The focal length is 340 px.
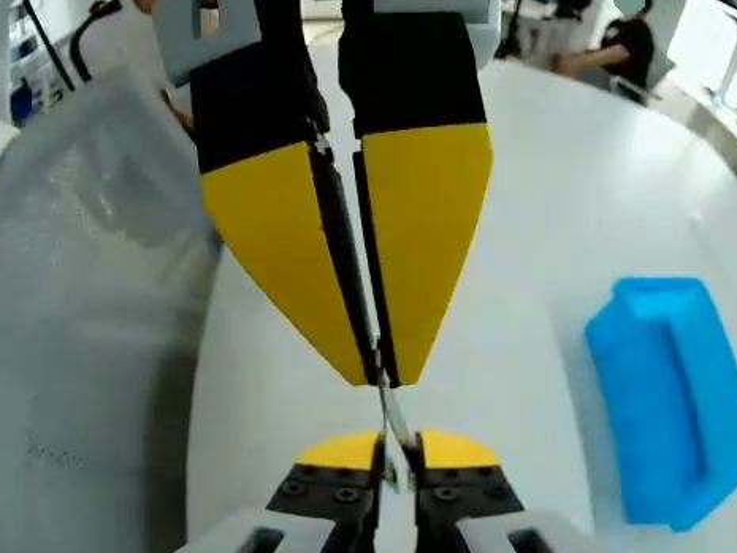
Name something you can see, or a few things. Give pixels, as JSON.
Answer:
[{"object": "thin tweezers", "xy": [392, 419]}]

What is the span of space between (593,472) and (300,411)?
185mm

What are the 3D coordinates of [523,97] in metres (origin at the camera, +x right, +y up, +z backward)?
(0.248, 0.292, -0.446)

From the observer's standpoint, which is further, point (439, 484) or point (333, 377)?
point (333, 377)

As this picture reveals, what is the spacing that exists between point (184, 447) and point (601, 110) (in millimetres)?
777

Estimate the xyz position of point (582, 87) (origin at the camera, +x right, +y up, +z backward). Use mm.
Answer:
(471, 423, -549)

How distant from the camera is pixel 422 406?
17.8 centimetres

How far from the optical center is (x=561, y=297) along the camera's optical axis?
225 mm

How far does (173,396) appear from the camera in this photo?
17.5cm

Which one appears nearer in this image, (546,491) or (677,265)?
(546,491)

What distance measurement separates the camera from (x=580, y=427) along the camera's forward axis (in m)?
0.167

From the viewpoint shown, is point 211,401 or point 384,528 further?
point 211,401

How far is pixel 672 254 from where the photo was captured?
0.262 metres

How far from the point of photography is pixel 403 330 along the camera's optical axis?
0.207ft

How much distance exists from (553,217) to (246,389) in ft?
0.946

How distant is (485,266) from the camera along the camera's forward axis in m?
0.238

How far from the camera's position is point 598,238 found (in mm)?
265

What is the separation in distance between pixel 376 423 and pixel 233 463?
0.084m
